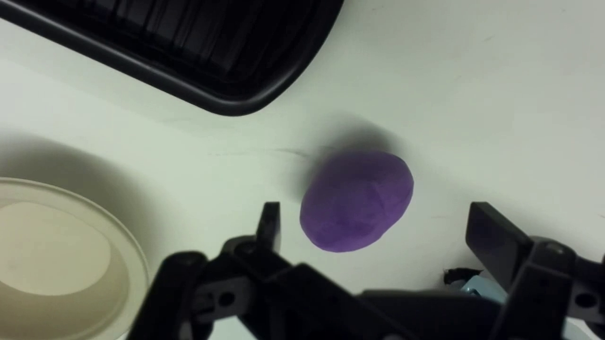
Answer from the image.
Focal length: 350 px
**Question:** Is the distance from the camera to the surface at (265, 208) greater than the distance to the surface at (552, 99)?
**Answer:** No.

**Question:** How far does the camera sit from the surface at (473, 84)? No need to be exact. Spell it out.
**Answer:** Two hundred seventy-one millimetres.

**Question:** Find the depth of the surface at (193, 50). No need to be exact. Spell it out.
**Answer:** Two hundred nineteen millimetres.

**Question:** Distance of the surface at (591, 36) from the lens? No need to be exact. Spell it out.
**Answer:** Two hundred seventy-two millimetres.

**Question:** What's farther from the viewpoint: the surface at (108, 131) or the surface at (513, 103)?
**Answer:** The surface at (513, 103).

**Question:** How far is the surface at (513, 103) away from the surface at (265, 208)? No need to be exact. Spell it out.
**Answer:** Two hundred forty-four millimetres.

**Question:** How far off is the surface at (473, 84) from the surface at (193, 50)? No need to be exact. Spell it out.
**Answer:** Two hundred ten millimetres.

